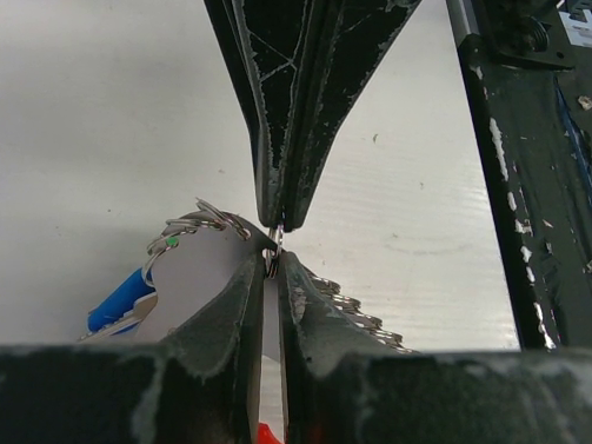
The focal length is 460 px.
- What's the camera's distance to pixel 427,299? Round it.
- roughly 24 cm
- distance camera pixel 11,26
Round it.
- roughly 24 cm
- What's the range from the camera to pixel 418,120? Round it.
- roughly 29 cm
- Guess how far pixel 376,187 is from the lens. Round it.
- roughly 26 cm
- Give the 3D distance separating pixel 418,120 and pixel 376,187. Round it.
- roughly 6 cm
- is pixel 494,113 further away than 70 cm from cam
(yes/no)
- no
